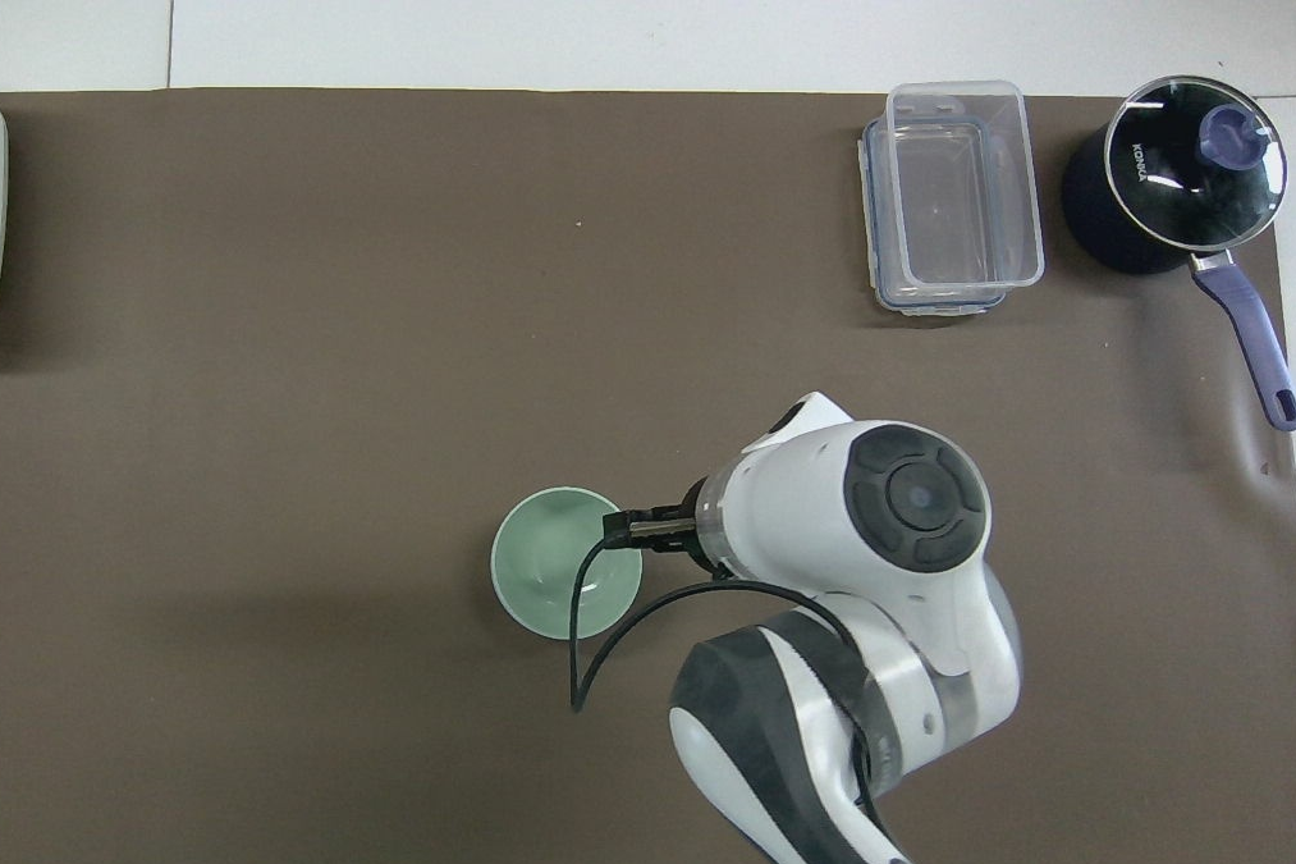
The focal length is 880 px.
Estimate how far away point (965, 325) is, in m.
0.877
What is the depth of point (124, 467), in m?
0.851
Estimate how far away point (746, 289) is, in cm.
88.0
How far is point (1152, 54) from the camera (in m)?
0.909
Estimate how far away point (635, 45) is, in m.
0.908
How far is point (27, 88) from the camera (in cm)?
90.6
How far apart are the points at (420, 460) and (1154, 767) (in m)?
0.749
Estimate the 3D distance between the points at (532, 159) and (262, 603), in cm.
51.7
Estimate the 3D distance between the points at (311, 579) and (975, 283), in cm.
71.5
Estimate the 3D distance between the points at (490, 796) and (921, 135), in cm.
78.0
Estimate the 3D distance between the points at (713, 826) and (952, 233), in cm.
62.7
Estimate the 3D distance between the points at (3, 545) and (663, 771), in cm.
67.0
